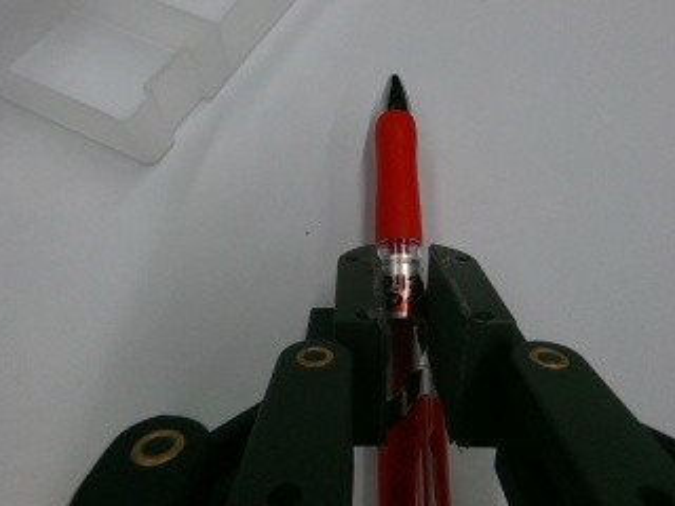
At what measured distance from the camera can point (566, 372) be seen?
6.5 cm

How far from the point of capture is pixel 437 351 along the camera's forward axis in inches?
3.37

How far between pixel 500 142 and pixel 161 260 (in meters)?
0.108

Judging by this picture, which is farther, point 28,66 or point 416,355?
point 28,66

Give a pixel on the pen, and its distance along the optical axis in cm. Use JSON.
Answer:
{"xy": [397, 199], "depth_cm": 10.4}

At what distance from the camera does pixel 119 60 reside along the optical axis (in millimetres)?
164

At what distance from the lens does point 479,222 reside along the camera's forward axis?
131 mm

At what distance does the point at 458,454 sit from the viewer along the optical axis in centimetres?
8.9

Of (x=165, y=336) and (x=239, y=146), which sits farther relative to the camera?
(x=239, y=146)

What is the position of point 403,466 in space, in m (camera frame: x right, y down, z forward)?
(0.012, 0.039, 0.082)

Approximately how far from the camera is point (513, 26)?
163 millimetres

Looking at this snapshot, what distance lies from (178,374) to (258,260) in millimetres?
36

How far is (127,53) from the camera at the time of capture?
6.50 inches

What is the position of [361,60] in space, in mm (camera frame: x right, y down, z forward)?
(9, -67, 159)

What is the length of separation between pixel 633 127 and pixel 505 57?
1.92 inches

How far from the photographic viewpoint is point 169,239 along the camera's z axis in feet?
0.440

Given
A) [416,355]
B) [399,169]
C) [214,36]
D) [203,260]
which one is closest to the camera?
[416,355]

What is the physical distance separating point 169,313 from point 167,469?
7.7 cm
